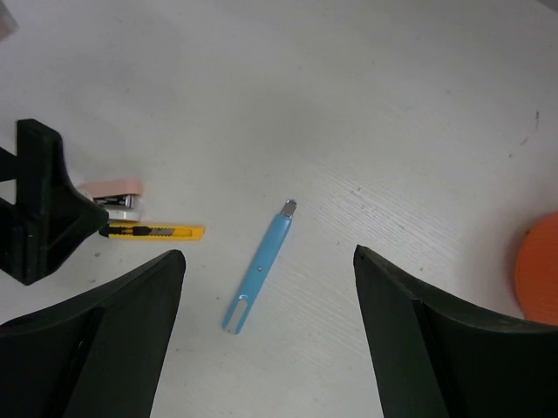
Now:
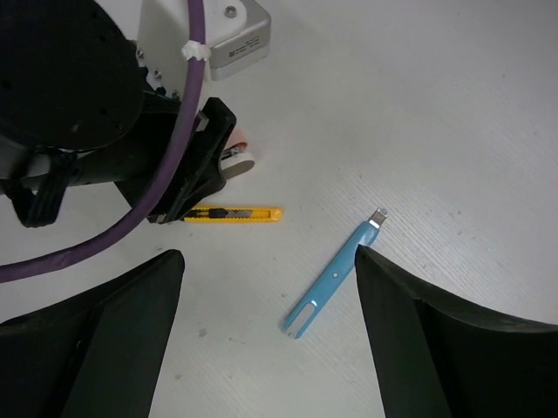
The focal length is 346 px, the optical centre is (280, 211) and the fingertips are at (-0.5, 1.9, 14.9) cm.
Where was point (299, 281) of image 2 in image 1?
[229, 282]
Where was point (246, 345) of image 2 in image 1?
[193, 351]
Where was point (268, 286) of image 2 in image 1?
[202, 293]
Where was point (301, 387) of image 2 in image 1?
[251, 377]
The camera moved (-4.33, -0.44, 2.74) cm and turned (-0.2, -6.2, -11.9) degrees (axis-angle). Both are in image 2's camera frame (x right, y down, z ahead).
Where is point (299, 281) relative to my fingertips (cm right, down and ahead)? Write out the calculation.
Match in image 1: (229, 282)
Lens distortion: small
With the camera's turn undone = (229, 282) rotated by (0.2, 6.2, 11.9) degrees = (253, 272)
Parallax in x = 253 - 299 = -46 px
Pixels from centre = 253 - 280 = -27 px
Depth = (focal length * move right - pixels from centre * move ahead) / parallax = (346 * (-4.33) - (-27) * 2.74) / (-46) = (-1498.18 - (-73.98)) / (-46) = -1424.2 / (-46) = 31.0 cm
Right of the camera = (x - centre x) * depth / focal length = (299 - 280) * 31.0 / 346 = 1.7 cm
Down from the camera = (y - centre y) * depth / focal length = (281 - 211) * 31.0 / 346 = 6.3 cm
Offset = (right, down, depth) - fingertips = (1.7, 6.3, 31.0) - (-0.5, 1.9, 14.9) = (2.2, 4.4, 16.1) cm
Would closing now pinch that exact spot? no
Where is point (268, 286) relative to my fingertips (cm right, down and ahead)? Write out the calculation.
Match in image 1: (202, 293)
Lens distortion: small
With the camera's turn undone = (202, 293) rotated by (0.2, 6.2, 11.9) degrees = (226, 276)
Parallax in x = 226 - 268 = -42 px
Pixels from centre = 226 - 280 = -54 px
Depth = (focal length * move right - pixels from centre * move ahead) / parallax = (346 * (-4.33) - (-54) * 2.74) / (-42) = (-1498.18 - (-147.96)) / (-42) = -1350.22 / (-42) = 32.1 cm
Right of the camera = (x - centre x) * depth / focal length = (268 - 280) * 32.1 / 346 = -1.1 cm
Down from the camera = (y - centre y) * depth / focal length = (286 - 211) * 32.1 / 346 = 7.0 cm
Offset = (right, down, depth) - fingertips = (-1.1, 7.0, 32.1) - (-0.5, 1.9, 14.9) = (-0.6, 5.1, 17.2) cm
Would closing now pinch that exact spot? no
